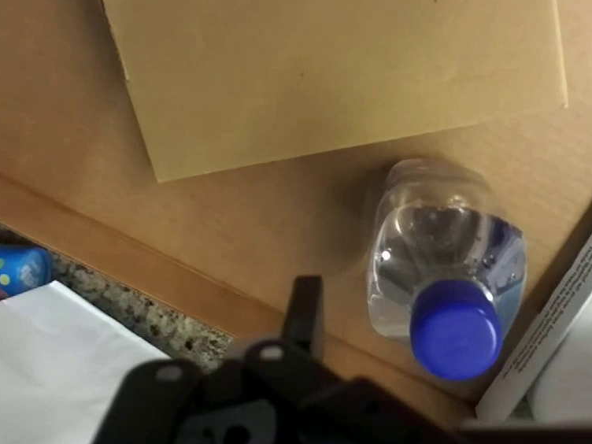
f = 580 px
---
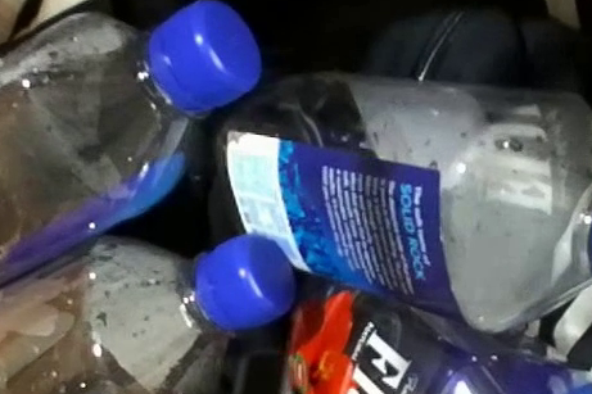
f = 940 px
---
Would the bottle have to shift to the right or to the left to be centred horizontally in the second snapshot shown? right
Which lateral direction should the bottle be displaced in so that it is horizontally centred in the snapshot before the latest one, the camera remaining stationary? left
